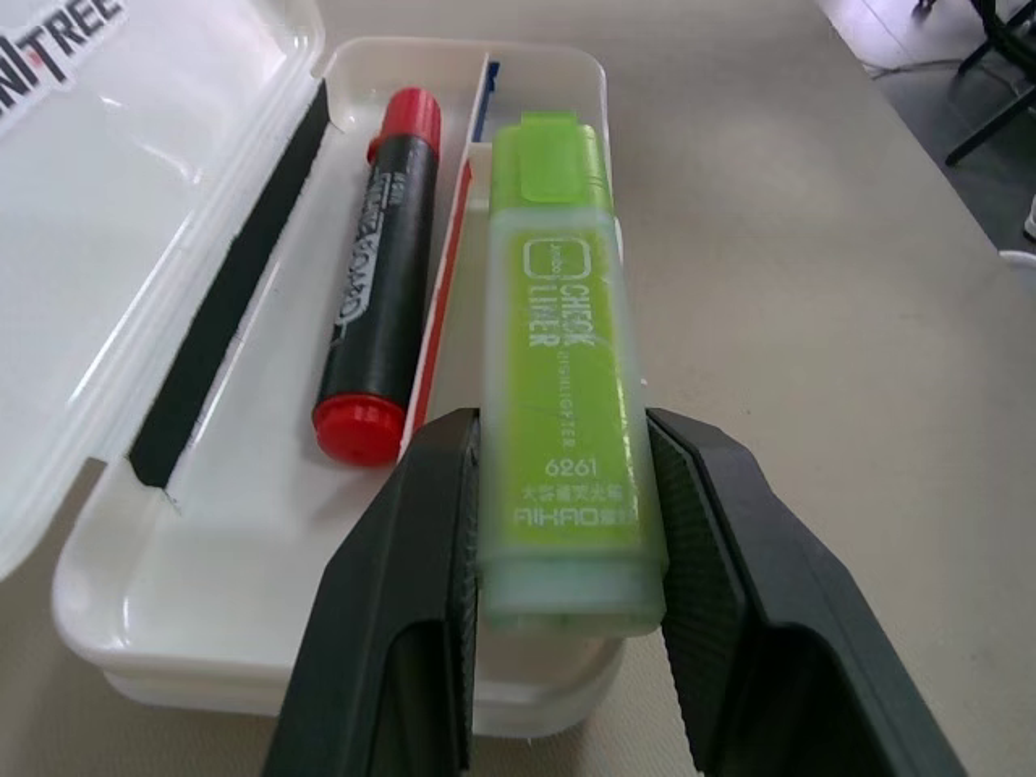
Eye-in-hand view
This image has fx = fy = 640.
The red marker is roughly 2 cm across.
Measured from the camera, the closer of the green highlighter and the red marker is the green highlighter.
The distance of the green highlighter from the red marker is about 6 cm.
